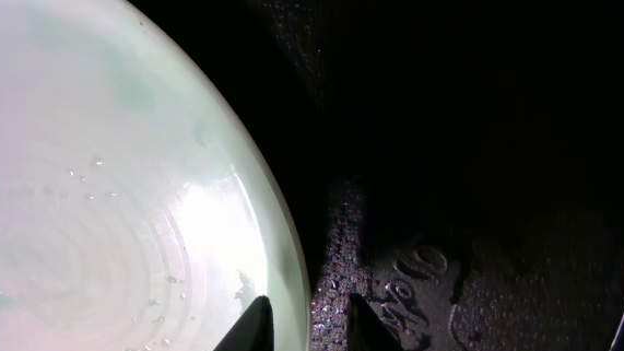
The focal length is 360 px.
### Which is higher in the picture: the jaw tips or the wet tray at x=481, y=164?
In the picture, the wet tray at x=481, y=164 appears higher than the jaw tips.

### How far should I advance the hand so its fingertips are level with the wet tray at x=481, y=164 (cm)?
Around 1.2cm forward.

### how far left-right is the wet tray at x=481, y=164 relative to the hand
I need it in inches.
About 1.8in right.

